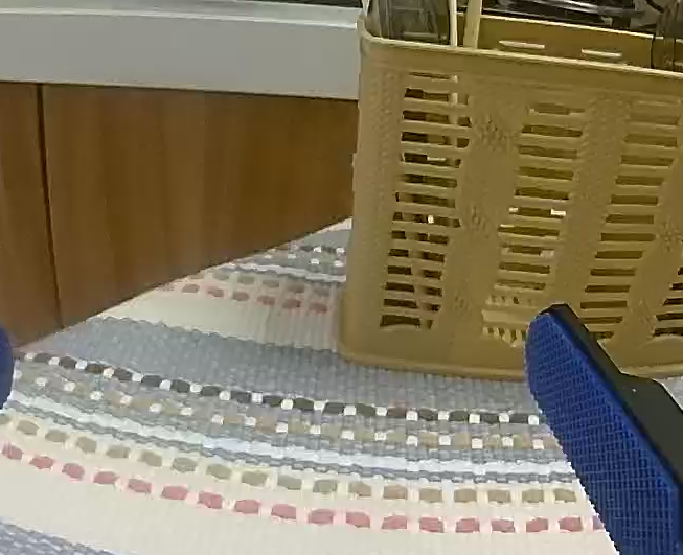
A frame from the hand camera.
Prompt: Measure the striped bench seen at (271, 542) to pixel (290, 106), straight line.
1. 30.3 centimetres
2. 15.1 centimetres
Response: 1. 30.3 centimetres

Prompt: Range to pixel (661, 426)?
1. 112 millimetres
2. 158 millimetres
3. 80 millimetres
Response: 3. 80 millimetres

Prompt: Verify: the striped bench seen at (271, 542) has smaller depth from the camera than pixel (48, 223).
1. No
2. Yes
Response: 2. Yes

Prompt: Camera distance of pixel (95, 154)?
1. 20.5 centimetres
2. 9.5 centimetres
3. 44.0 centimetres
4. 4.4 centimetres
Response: 3. 44.0 centimetres

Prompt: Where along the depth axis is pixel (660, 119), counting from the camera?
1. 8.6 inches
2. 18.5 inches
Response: 1. 8.6 inches

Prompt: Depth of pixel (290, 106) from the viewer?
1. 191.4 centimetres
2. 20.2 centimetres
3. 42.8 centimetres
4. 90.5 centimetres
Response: 3. 42.8 centimetres

